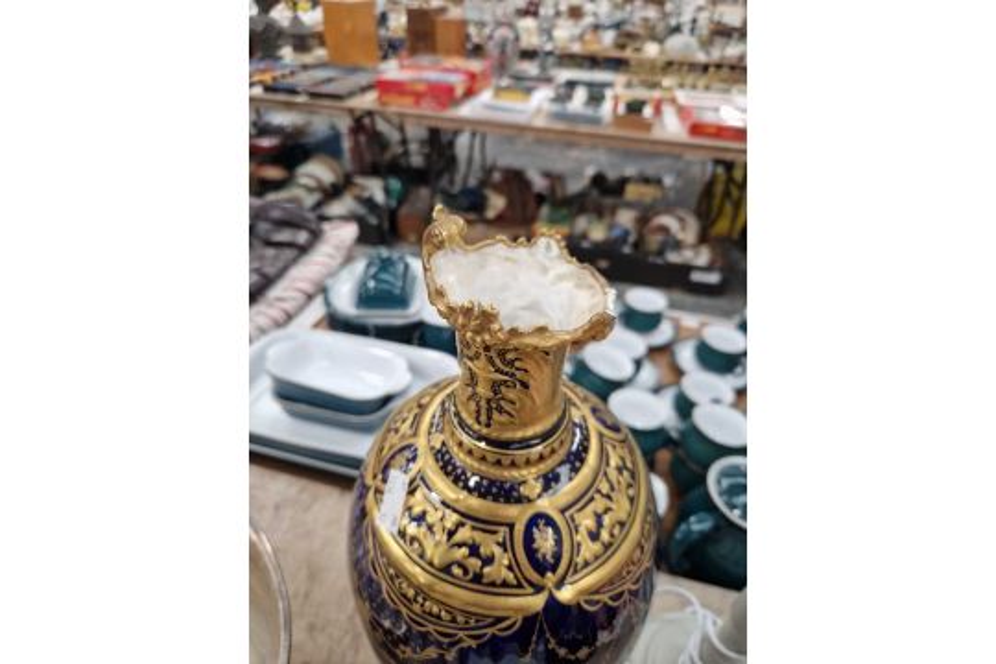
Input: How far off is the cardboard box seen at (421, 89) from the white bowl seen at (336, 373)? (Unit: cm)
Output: 132.9 cm
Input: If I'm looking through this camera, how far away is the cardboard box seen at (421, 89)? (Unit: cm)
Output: 255.2 cm
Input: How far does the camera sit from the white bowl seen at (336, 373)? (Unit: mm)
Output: 1506 mm
